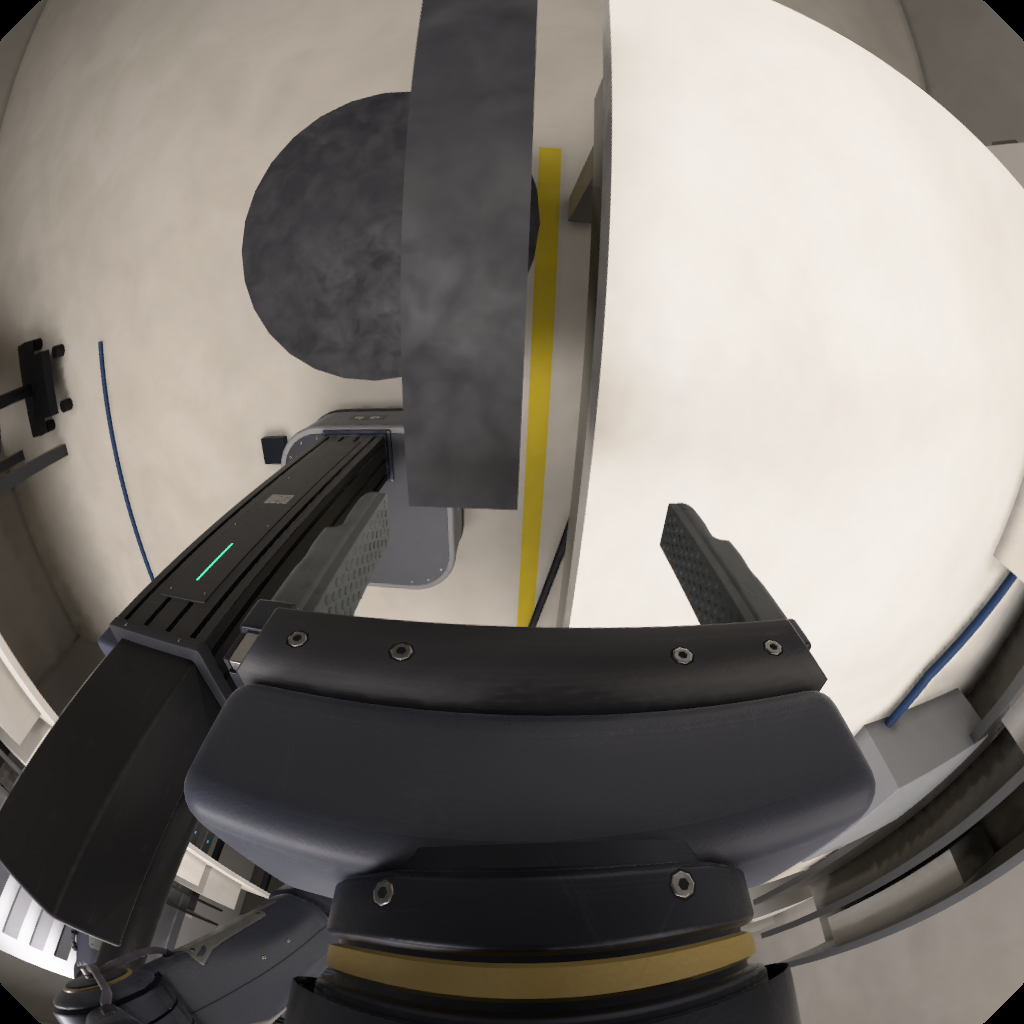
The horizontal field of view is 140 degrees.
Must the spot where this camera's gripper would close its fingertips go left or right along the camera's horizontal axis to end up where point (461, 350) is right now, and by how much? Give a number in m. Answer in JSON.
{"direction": "left", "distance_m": 0.031}

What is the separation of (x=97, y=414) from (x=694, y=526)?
7.079 feet

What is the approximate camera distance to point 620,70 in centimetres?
19.3

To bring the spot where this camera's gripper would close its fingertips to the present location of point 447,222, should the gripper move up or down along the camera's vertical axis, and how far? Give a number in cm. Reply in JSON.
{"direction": "up", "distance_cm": 13.7}

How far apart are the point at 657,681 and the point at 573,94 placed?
1370 millimetres

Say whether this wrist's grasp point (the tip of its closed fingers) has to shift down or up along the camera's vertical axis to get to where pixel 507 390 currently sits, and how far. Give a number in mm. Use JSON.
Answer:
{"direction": "up", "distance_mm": 62}

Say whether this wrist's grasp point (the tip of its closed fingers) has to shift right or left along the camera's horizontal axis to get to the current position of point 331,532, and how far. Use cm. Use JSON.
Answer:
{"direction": "left", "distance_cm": 6.5}

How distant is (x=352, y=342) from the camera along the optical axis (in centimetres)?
61.4

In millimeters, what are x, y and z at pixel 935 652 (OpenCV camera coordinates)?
(858, 285, 503)

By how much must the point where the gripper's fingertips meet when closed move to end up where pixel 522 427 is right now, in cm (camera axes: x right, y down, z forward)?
(2.4, -24.9, 103.8)

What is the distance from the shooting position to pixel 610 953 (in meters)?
0.023

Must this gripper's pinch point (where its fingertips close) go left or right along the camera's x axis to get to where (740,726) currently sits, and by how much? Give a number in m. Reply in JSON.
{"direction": "right", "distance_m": 0.029}

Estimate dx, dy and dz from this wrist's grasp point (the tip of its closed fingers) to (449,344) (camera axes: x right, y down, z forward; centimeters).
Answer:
(-3.6, -8.3, 2.5)

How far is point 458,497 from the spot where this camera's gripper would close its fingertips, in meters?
0.071

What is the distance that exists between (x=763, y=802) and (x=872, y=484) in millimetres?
491

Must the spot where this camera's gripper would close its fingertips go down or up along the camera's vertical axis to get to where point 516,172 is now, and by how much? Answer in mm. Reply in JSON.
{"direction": "up", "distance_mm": 160}

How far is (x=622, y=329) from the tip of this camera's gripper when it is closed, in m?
0.215

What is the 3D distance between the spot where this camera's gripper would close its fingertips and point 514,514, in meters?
1.167

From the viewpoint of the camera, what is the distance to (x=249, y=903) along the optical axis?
2.872 meters

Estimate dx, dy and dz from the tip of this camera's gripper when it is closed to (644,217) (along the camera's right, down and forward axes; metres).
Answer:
(0.096, -0.230, 0.093)
